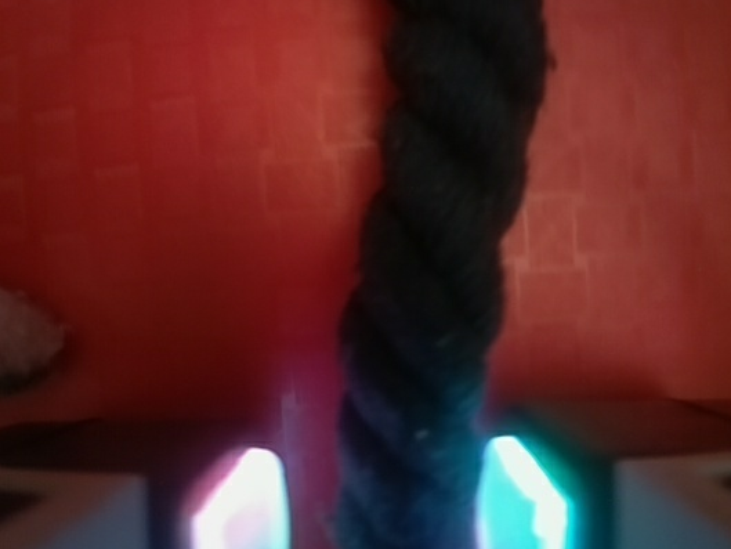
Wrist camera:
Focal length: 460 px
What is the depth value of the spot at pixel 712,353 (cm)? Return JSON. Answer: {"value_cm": 6.8}
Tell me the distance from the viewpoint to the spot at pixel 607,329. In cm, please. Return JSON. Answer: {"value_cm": 6.8}
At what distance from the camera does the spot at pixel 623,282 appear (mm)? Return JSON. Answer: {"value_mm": 67}
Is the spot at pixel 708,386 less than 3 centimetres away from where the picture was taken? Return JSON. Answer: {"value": false}
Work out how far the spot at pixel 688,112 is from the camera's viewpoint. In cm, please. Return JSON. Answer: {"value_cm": 6.5}
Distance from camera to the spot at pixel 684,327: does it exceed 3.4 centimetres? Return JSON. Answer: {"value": true}
